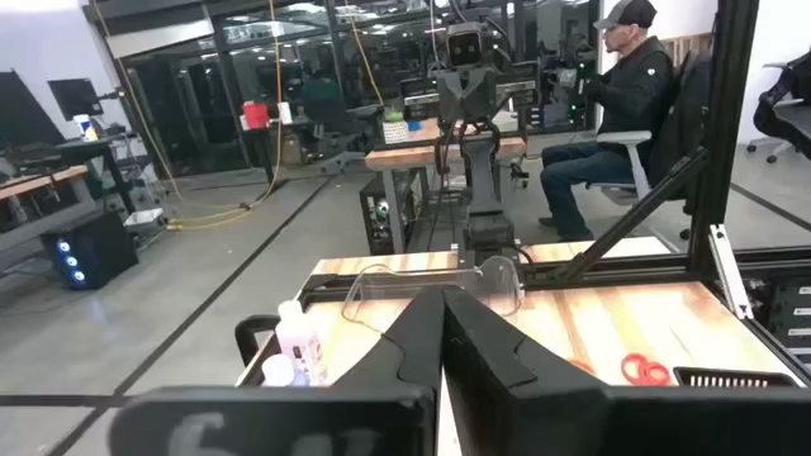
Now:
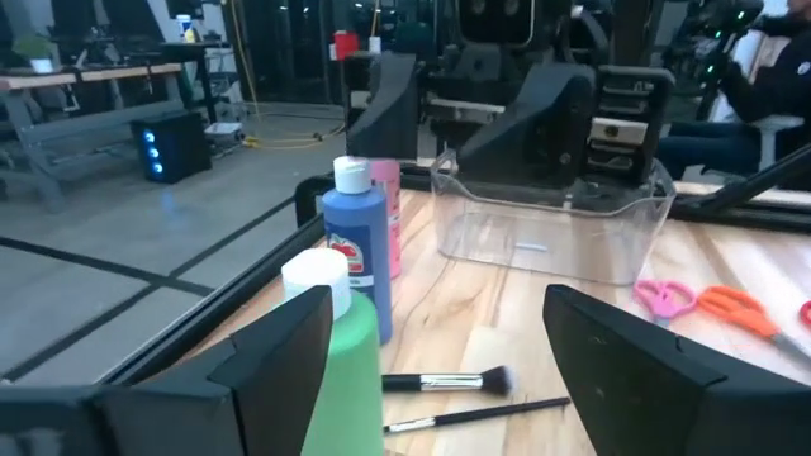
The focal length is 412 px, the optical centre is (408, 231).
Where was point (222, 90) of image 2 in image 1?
[134, 175]
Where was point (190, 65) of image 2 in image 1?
[96, 160]
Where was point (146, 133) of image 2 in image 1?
[60, 243]
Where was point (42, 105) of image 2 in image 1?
out of view
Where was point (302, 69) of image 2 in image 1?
[215, 140]
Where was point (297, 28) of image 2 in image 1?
[203, 100]
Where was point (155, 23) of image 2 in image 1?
[49, 127]
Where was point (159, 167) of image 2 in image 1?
[80, 275]
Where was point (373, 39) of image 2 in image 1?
[281, 105]
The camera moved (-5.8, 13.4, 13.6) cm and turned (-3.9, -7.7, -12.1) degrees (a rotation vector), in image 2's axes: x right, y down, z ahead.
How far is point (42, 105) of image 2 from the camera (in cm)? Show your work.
Same point in image 1: out of view, so can't triangulate
Depth by eye ≈ 284.9 cm
